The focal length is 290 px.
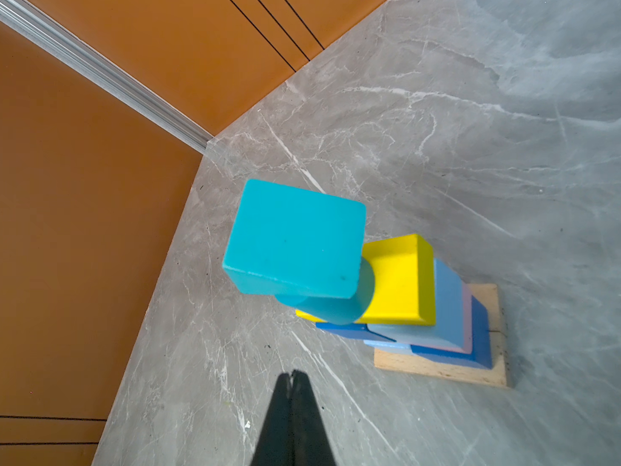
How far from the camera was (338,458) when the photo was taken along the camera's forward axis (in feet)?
0.677

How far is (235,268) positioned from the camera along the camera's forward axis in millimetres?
83

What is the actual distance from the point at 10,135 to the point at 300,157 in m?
0.543

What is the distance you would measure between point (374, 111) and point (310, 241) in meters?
0.281

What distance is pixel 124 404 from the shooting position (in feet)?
1.568

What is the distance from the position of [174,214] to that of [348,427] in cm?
61.1

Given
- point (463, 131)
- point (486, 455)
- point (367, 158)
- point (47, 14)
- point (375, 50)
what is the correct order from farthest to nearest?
point (47, 14), point (375, 50), point (367, 158), point (463, 131), point (486, 455)

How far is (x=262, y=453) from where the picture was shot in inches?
2.51

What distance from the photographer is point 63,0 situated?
1.606ft

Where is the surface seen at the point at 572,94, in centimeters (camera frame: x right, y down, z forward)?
(17.0, -8.5, 19.5)

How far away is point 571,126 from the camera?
189mm

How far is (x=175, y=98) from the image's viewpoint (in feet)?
2.182

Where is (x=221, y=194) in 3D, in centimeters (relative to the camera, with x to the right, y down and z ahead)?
(-17.1, -6.9, 53.4)

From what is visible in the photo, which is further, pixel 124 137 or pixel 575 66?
pixel 124 137

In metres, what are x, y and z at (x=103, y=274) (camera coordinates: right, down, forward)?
(-0.420, 0.078, 0.557)

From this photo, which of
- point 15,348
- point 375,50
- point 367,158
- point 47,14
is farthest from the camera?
point 47,14

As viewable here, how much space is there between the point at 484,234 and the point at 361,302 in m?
0.131

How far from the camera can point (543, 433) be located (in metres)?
0.148

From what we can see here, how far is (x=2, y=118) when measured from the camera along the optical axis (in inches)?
18.73

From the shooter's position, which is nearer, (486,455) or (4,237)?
(486,455)

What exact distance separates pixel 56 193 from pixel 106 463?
0.451 meters

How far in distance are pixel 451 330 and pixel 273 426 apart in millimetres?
84

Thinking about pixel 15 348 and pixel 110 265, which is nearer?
pixel 15 348
